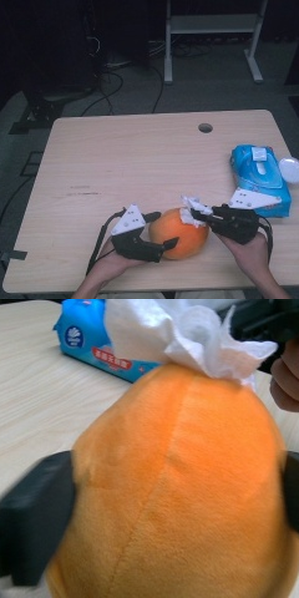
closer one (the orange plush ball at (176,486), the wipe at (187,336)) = The orange plush ball
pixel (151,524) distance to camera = 7.4 cm
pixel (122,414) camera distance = 9.3 cm
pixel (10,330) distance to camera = 42.3 cm
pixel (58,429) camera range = 25.6 cm
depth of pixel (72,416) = 27.4 cm
